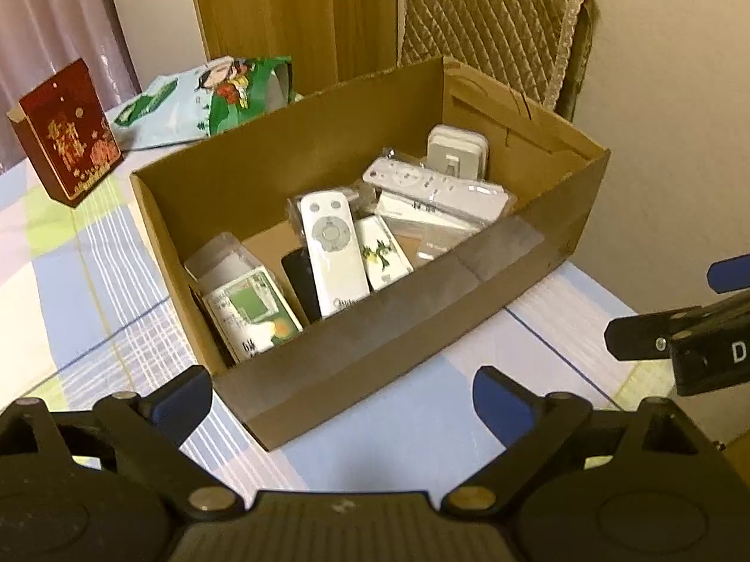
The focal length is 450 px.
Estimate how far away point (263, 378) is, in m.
0.228
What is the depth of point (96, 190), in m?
0.518
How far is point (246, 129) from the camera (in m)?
0.360
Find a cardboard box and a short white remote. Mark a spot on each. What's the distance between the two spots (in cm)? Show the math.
Cardboard box: at (235, 180), depth ≈ 38.7 cm
Short white remote: at (341, 285), depth ≈ 34.4 cm
Difference across the image ≈ 13.2 cm
Depth difference = 38.7 - 34.4 = 4.3 cm
Total distance = √(difference across the image² + depth difference²) = √(13.2² + 4.3²) = 13.9 cm
